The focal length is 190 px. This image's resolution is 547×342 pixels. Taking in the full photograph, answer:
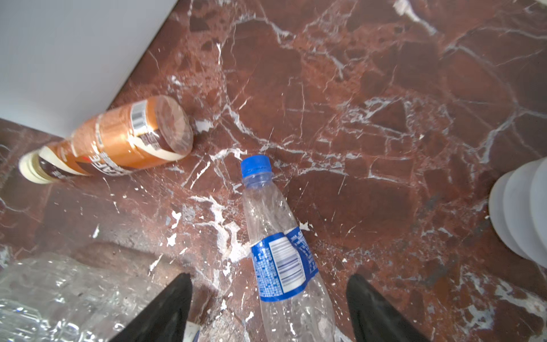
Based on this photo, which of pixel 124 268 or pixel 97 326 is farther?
pixel 124 268

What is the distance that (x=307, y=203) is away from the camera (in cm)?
21.0

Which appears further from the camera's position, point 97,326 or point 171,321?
point 97,326

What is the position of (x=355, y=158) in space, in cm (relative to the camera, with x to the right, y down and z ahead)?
(10.0, -1.4, 21.7)

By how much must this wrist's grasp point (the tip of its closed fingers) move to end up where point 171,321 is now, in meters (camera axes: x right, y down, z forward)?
(-0.036, 0.004, -0.018)

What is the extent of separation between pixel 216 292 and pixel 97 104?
0.769ft

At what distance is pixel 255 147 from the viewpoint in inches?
8.69

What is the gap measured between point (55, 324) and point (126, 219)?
0.090m

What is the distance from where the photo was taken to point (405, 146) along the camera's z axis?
218 mm

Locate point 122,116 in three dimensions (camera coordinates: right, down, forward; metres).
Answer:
(-0.122, -0.045, 0.163)

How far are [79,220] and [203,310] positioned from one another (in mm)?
163

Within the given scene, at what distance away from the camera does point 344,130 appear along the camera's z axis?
22.3 cm

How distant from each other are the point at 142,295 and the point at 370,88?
306 millimetres

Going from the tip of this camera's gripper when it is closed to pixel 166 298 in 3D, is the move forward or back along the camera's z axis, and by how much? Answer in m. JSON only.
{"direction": "back", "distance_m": 0.020}

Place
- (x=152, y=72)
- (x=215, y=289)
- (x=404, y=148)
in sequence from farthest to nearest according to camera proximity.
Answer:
1. (x=152, y=72)
2. (x=404, y=148)
3. (x=215, y=289)

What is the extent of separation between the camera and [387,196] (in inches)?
8.25

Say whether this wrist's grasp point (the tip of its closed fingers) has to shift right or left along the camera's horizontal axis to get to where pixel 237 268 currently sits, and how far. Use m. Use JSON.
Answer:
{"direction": "left", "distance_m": 0.029}

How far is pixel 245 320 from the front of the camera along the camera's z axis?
191mm

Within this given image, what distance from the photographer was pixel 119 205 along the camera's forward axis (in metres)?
0.212

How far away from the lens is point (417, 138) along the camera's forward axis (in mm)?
220

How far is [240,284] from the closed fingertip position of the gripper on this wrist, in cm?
12.0

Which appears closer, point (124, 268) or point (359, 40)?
point (124, 268)

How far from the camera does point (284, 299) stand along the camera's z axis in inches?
5.30

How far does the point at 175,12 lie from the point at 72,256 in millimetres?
298

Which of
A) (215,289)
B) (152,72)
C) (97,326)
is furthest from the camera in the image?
(152,72)

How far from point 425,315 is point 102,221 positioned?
34.7 centimetres

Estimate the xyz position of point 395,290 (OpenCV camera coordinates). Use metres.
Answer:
(0.131, 0.112, 0.194)
